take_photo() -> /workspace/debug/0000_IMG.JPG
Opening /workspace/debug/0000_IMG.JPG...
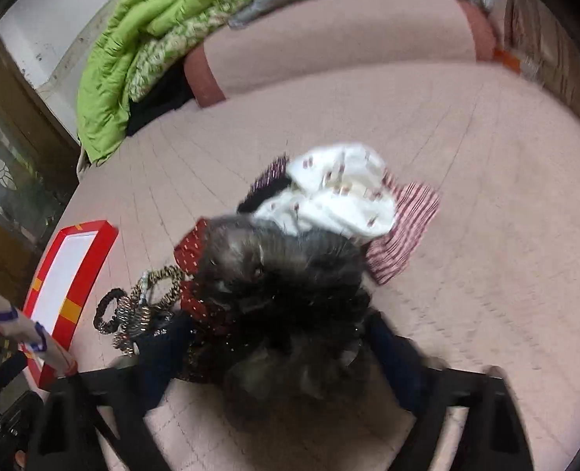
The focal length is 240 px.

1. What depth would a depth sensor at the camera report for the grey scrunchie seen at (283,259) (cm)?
10.3
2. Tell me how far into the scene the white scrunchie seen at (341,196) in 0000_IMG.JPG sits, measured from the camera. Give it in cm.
12.0
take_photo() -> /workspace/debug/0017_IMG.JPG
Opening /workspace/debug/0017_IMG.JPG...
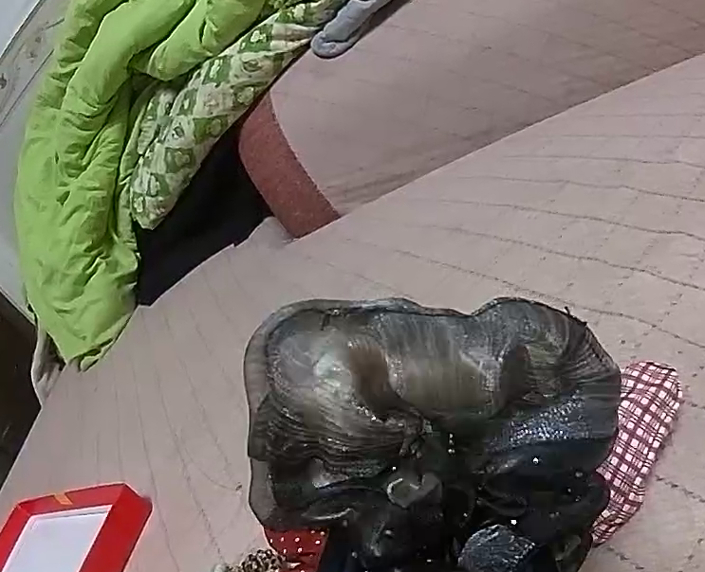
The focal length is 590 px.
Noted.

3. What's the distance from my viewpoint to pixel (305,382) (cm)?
11.6
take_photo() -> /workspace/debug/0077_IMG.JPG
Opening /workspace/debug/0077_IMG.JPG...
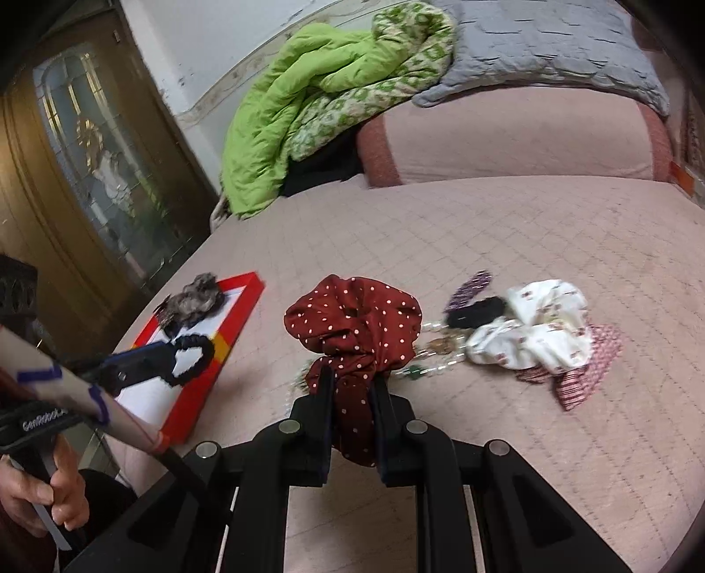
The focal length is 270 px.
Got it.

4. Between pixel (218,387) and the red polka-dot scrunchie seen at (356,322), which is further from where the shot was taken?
pixel (218,387)
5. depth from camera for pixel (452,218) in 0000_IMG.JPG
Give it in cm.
15.0
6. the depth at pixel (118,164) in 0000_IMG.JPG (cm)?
48.2
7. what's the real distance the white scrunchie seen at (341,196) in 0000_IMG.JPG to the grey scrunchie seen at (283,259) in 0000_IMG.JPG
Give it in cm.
4.5
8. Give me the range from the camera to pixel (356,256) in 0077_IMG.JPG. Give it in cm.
36.9
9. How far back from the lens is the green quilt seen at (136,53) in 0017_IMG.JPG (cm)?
71.5
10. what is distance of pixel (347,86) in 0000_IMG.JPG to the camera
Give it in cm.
32.5
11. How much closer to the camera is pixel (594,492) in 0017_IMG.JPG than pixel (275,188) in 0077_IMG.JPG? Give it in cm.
59.4
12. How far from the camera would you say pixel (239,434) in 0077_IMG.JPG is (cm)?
21.6
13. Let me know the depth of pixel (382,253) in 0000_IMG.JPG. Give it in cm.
13.3
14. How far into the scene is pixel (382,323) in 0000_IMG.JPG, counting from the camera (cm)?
9.5
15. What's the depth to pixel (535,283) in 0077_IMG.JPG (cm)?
15.4
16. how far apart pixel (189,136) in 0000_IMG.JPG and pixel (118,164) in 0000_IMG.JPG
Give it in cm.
26.2
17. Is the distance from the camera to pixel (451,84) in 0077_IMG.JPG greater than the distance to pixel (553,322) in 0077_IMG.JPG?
Yep
